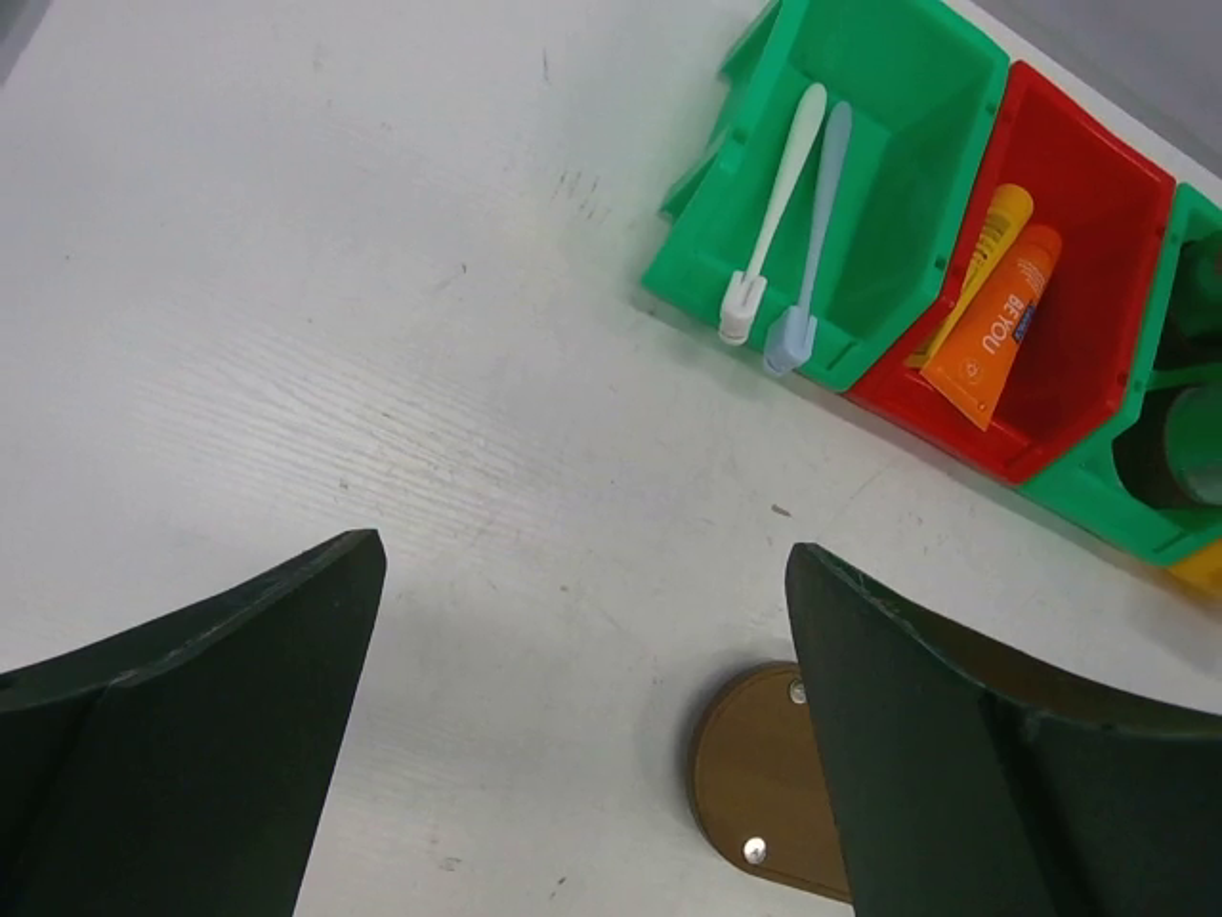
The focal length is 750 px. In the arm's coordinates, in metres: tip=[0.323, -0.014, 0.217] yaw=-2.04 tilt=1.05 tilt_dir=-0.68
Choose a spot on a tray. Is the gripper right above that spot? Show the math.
Tray: pixel (764, 784)
Where the gripper would land: (450, 555)
Offset right in the picture ~ 0.145 m
Offset up in the picture ~ -0.106 m
Picture right, in the arm's axes = (cos(yaw), sin(yaw)) = (cos(-2.04), sin(-2.04)) = (-0.452, -0.892)
Picture up, in the arm's axes = (-sin(yaw), cos(yaw)) = (0.892, -0.452)
Move = offset right * picture right + offset up * picture up = 0.145 * (-0.452, -0.892) + (-0.106) * (0.892, -0.452) = (-0.160, -0.081) m
New position = tip + move = (0.323, -0.014) + (-0.160, -0.081) = (0.163, -0.095) m
Length of the move = sqrt((-0.160)**2 + (-0.081)**2) = 0.179 m
Lined up (within 0.02 m)? 0.179 >= 0.02, so no
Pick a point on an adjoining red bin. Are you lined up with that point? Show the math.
Adjoining red bin: pixel (1127, 182)
Where the gripper would land: (450, 555)
Offset right in the picture ~ 0.341 m
Offset up in the picture ~ 0.202 m
Picture right, in the arm's axes = (cos(yaw), sin(yaw)) = (cos(-2.04), sin(-2.04)) = (-0.452, -0.892)
Picture up, in the arm's axes = (-sin(yaw), cos(yaw)) = (0.892, -0.452)
Move = offset right * picture right + offset up * picture up = 0.341 * (-0.452, -0.892) + 0.202 * (0.892, -0.452) = (0.026, -0.395) m
New position = tip + move = (0.323, -0.014) + (0.026, -0.395) = (0.349, -0.409) m
Length of the move = sqrt(0.026**2 + (-0.395)**2) = 0.396 m
Lined up (within 0.02 m)? 0.396 >= 0.02, so no
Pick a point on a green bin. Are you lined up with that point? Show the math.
Green bin: pixel (917, 77)
Where the gripper would land: (450, 555)
Offset right in the picture ~ 0.224 m
Offset up in the picture ~ 0.249 m
Picture right, in the arm's axes = (cos(yaw), sin(yaw)) = (cos(-2.04), sin(-2.04)) = (-0.452, -0.892)
Picture up, in the arm's axes = (-sin(yaw), cos(yaw)) = (0.892, -0.452)
Move = offset right * picture right + offset up * picture up = 0.224 * (-0.452, -0.892) + 0.249 * (0.892, -0.452) = (0.121, -0.312) m
New position = tip + move = (0.323, -0.014) + (0.121, -0.312) = (0.444, -0.326) m
Length of the move = sqrt(0.121**2 + (-0.312)**2) = 0.335 m
Lined up (within 0.02 m)? 0.335 >= 0.02, so no
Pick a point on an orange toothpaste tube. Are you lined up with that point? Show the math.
Orange toothpaste tube: pixel (997, 325)
Where the gripper would land: (450, 555)
Offset right in the picture ~ 0.274 m
Offset up in the picture ~ 0.123 m
Picture right, in the arm's axes = (cos(yaw), sin(yaw)) = (cos(-2.04), sin(-2.04)) = (-0.452, -0.892)
Picture up, in the arm's axes = (-sin(yaw), cos(yaw)) = (0.892, -0.452)
Move = offset right * picture right + offset up * picture up = 0.274 * (-0.452, -0.892) + 0.123 * (0.892, -0.452) = (-0.014, -0.300) m
New position = tip + move = (0.323, -0.014) + (-0.014, -0.300) = (0.309, -0.314) m
Length of the move = sqrt((-0.014)**2 + (-0.300)**2) = 0.300 m
Lined up (within 0.02 m)? 0.300 >= 0.02, so no
